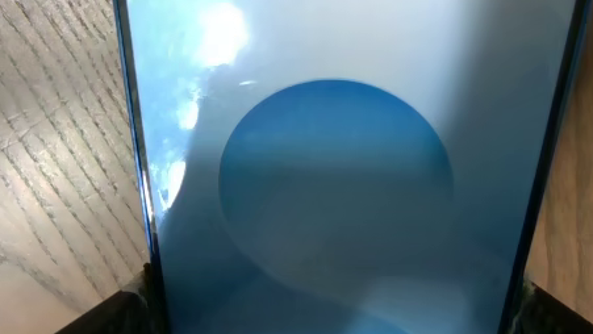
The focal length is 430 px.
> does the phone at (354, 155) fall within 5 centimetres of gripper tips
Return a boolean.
True
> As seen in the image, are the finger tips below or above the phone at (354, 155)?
Below
